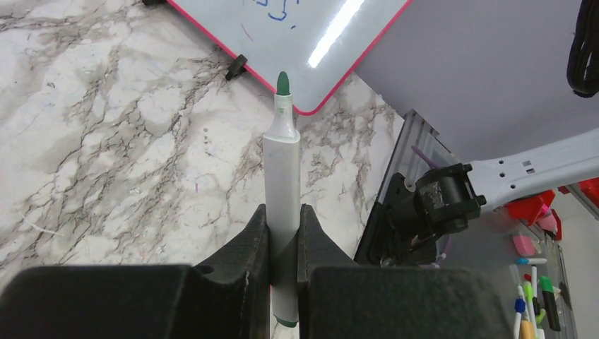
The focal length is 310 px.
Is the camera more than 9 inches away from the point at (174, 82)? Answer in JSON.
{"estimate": true}
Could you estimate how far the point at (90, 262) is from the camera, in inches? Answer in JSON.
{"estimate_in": 10.9}
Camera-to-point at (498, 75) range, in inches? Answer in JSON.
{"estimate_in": 23.3}
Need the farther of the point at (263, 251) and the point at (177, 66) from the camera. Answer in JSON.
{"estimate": "point at (177, 66)"}
